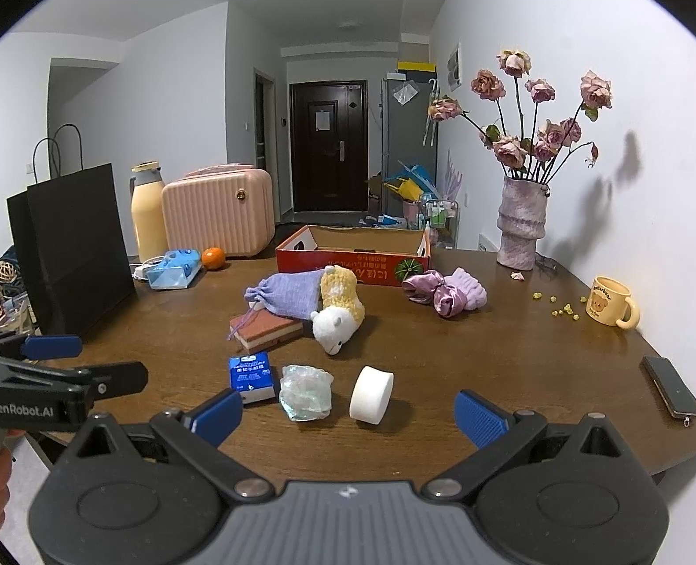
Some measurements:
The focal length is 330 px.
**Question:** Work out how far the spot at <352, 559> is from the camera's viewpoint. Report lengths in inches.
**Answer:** Roughly 1.4 inches.

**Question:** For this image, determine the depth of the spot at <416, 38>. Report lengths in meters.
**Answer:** I'd estimate 3.052 meters.

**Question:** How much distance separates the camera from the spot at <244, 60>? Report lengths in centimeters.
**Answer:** Close to 281.5 centimeters.

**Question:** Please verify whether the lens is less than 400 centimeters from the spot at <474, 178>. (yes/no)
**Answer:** yes

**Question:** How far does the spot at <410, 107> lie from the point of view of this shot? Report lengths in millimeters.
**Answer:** Estimated at 2920 millimeters.

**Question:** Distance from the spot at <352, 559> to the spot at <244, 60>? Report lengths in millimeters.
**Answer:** 3878 millimeters

